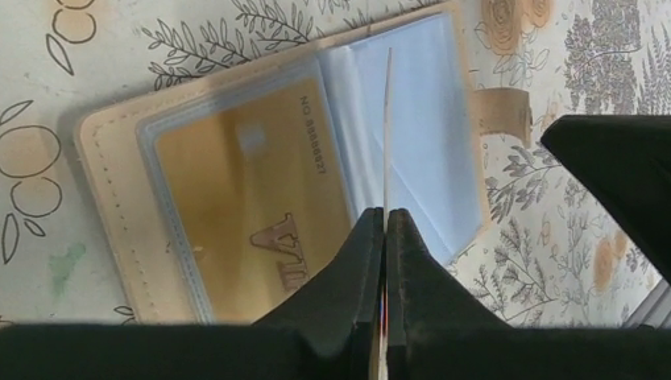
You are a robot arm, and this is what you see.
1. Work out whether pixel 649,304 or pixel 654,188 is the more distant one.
pixel 649,304
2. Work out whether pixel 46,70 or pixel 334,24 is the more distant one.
pixel 334,24
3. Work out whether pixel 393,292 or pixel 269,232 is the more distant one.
pixel 269,232
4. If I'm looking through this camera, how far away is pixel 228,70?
~15.3 cm
